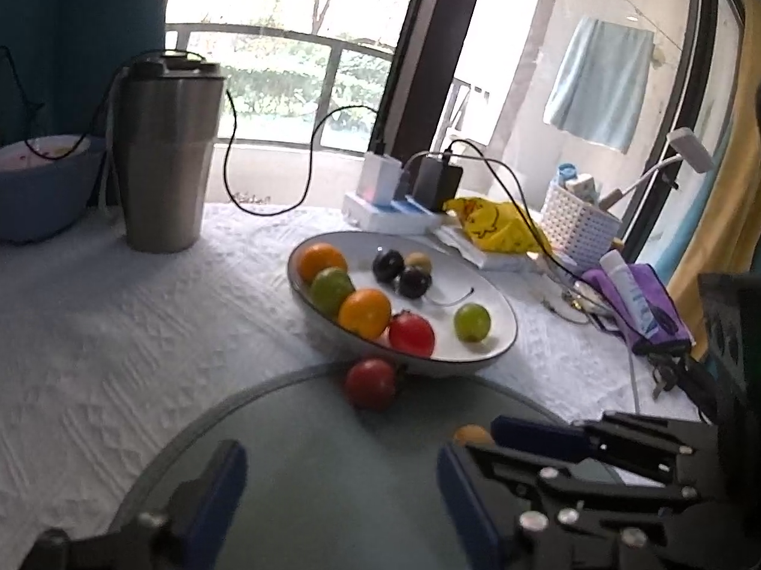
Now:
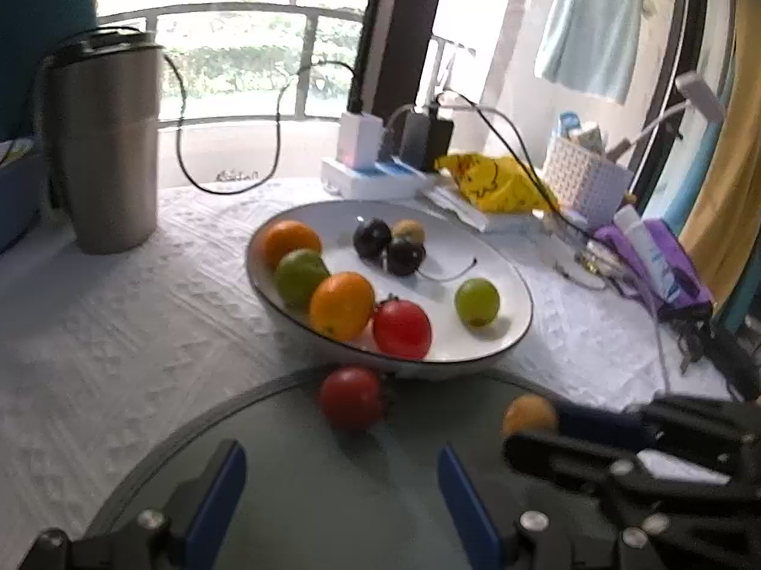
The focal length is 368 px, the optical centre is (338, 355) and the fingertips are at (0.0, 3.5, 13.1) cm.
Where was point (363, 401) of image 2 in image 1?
[381, 385]
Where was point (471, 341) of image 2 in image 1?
[465, 351]
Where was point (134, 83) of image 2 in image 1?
[201, 107]
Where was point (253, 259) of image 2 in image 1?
[292, 271]
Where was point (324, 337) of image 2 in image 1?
[353, 334]
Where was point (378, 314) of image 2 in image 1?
[393, 324]
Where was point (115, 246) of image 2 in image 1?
[163, 247]
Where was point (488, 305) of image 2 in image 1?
[481, 326]
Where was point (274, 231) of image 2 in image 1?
[310, 250]
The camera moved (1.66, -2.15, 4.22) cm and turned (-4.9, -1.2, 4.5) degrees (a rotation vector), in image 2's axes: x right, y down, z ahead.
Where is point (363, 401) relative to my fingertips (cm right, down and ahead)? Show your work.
Match in image 1: (381, 385)
Lens distortion: small
With the camera's turn undone = (381, 385) rotated by (4.9, 1.2, -4.5) degrees = (390, 350)
Disparity in y = 350 − 401 = -51 px
Pixels from centre = 350 − 355 = -5 px
Depth = (focal length × move down − pixels from centre × move ahead) / disparity = (368 × (-2.15) − (-5) × 4.22) / (-51) = (-791.2 − (-21.1)) / (-51) = -770.1 / (-51) = 15.1 cm
Right of the camera = (x − centre x) × depth / focal length = (363 − 338) × 15.1 / 368 = 1.0 cm
Down from the camera = (y − centre y) × depth / focal length = (401 − 355) × 15.1 / 368 = 1.9 cm
Offset = (right, down, depth) − fingertips = (1.0, 1.9, 15.1) − (0.0, 3.5, 13.1) = (1.0, -1.6, 2.0) cm
Between the fingers? no
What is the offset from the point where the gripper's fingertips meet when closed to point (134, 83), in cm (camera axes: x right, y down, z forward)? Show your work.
Match in image 1: (201, 107)
Lens distortion: too large to triangulate
Depth ≈ 15.4 cm
Right of the camera ≈ -12.7 cm
Down from the camera ≈ -16.9 cm
Offset = (right, down, depth) − fingertips = (-12.7, -16.9, 15.4) − (0.0, 3.5, 13.1) = (-12.7, -20.4, 2.3) cm
Between the fingers? no
